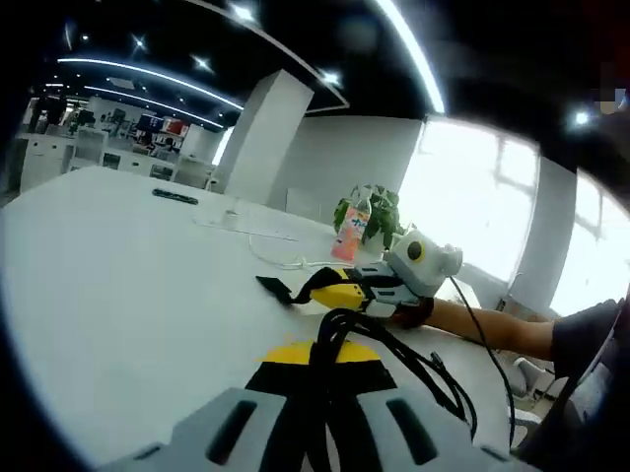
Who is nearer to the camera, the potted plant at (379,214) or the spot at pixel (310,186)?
The potted plant at (379,214).
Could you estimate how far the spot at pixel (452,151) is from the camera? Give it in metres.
About 2.05 m.
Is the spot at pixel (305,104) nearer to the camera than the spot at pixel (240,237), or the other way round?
The spot at pixel (240,237).
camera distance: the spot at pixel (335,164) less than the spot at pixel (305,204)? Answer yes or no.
No.
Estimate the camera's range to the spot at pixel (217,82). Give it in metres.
About 3.05 m.
